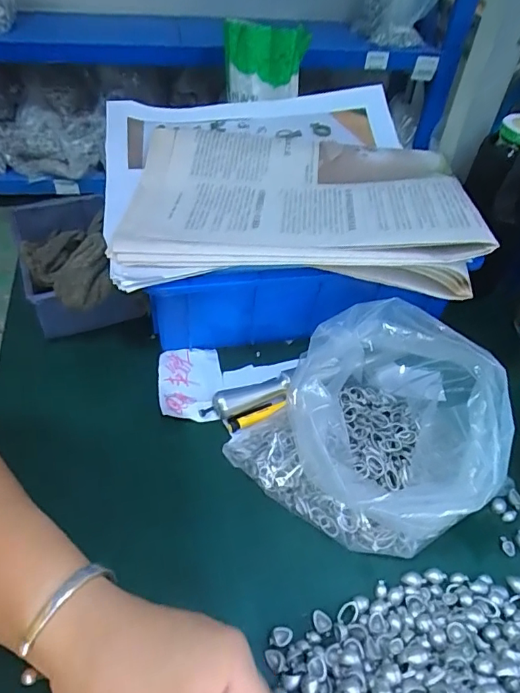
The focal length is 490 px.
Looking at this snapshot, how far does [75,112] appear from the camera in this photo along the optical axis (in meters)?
2.050

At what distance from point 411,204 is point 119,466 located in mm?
300

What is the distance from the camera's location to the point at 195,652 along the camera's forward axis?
20.5 centimetres

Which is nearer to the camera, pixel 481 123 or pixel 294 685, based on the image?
pixel 294 685

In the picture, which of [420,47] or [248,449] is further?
[420,47]

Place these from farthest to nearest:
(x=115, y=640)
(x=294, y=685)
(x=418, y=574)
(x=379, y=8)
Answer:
(x=379, y=8), (x=418, y=574), (x=294, y=685), (x=115, y=640)

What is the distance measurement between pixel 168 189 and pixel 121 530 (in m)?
0.278

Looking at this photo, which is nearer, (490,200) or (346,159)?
(490,200)

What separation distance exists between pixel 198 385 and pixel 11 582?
0.215 metres

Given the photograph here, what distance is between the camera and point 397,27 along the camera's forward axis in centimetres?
143.7

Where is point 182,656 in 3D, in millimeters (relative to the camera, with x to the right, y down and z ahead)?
(-32, 129, 202)

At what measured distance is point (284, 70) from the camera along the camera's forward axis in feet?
4.209

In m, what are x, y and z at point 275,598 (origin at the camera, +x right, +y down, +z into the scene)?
(0.010, 0.158, 0.305)

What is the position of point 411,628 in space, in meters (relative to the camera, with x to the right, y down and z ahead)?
(0.088, 0.163, 0.281)

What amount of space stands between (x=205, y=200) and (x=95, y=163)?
1822 mm

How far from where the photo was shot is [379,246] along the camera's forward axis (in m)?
0.353

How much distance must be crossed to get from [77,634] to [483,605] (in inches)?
9.18

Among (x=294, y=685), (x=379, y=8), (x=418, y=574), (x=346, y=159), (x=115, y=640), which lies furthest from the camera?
(x=379, y=8)

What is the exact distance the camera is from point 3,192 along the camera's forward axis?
2101mm

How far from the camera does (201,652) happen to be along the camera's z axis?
8.10 inches

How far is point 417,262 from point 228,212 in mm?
157

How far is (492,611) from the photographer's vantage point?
293 mm

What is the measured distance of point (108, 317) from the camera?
1.420 feet
